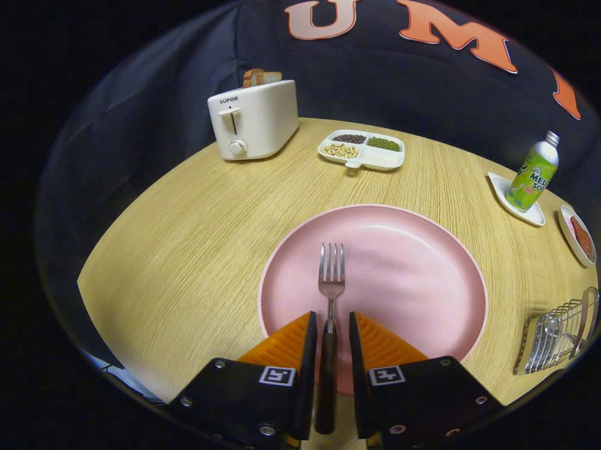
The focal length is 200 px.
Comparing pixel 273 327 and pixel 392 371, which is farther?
pixel 273 327

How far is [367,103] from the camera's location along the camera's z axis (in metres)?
0.506

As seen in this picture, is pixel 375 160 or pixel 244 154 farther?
pixel 244 154

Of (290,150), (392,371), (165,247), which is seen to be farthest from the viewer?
(290,150)

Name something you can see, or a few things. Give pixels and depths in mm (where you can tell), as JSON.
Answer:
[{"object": "toaster", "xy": [253, 119], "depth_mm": 285}, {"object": "wire cutlery holder", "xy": [556, 334]}, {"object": "pink plate", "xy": [404, 269], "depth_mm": 176}, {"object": "fork", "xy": [330, 294], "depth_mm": 166}]

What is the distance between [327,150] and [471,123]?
1.497 feet

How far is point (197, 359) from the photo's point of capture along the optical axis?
13.8 centimetres

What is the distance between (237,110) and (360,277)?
32.0 cm

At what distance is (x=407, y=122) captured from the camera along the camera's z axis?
0.482 metres

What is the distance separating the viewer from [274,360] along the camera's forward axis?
0.262ft

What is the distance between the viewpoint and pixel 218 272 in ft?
0.686

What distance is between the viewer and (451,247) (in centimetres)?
16.7

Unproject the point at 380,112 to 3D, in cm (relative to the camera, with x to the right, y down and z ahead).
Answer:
(22.7, -40.2, 50.6)

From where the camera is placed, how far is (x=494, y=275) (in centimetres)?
15.2

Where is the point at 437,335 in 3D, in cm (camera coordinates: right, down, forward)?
(11.3, 10.9, 12.1)

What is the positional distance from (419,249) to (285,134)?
0.330 metres

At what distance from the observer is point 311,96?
58.6 centimetres

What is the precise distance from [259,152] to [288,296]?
0.936ft
